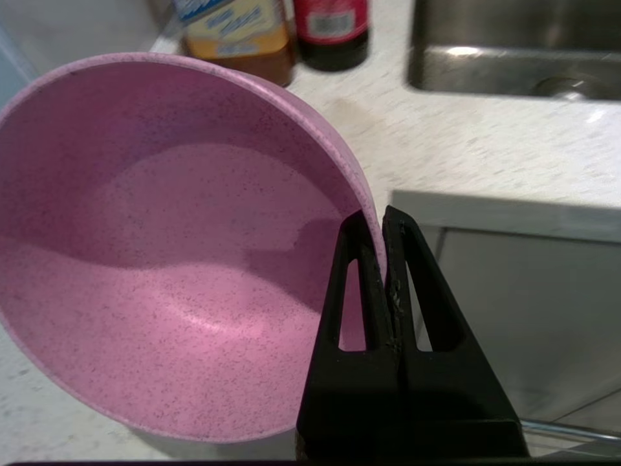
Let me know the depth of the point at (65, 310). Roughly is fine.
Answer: approx. 0.16 metres
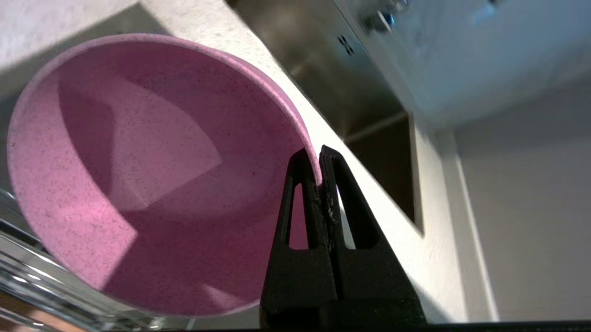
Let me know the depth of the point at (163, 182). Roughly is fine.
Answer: approx. 0.18 metres
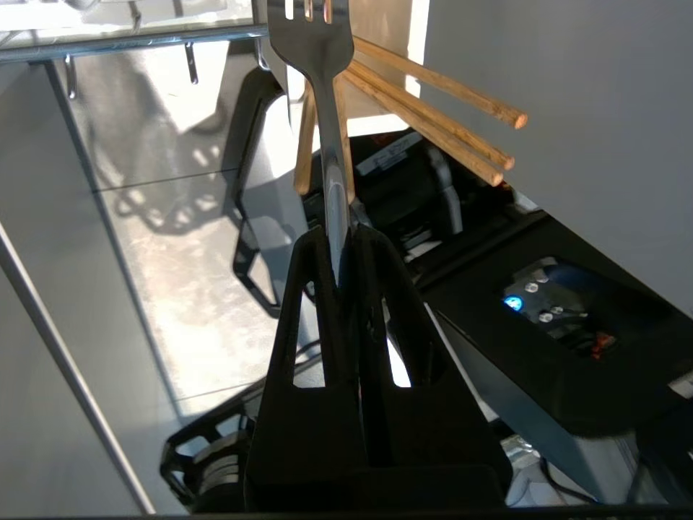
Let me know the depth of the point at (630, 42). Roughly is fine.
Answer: approx. 0.19 metres
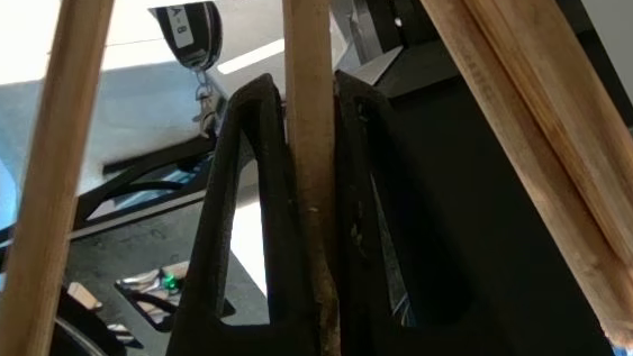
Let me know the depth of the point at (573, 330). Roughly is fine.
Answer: approx. 0.27 metres
